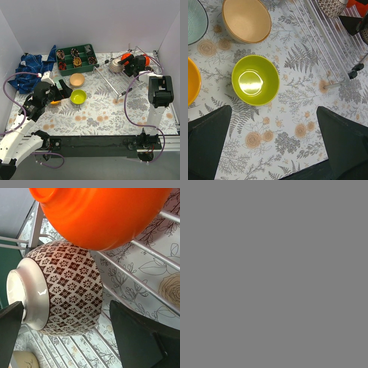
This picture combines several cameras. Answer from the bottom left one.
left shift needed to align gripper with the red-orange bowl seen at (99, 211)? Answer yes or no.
No
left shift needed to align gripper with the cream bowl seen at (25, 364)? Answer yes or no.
Yes
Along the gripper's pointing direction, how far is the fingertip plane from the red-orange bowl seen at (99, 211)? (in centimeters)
0.8 centimeters
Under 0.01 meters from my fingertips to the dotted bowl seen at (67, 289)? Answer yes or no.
No
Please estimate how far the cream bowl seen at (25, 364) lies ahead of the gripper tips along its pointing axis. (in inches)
0.4 inches
